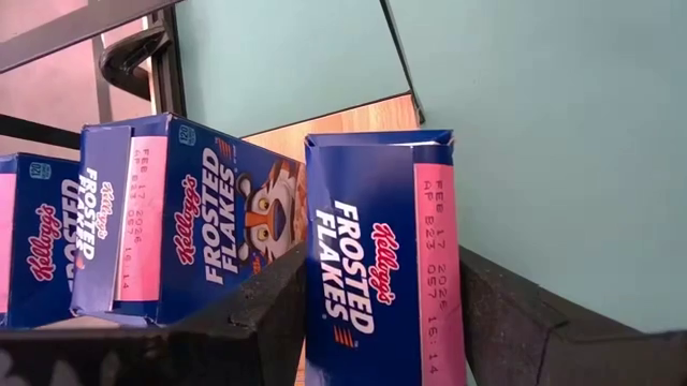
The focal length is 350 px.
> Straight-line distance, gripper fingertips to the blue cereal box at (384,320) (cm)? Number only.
2.9
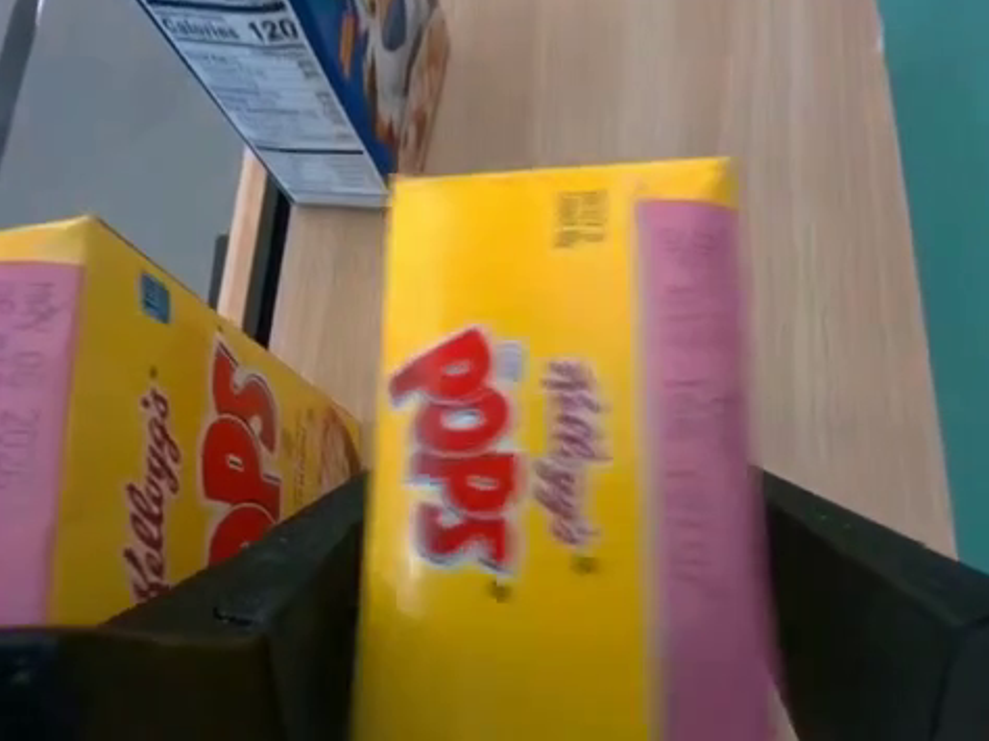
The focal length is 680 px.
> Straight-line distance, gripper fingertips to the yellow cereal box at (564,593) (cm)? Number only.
4.6
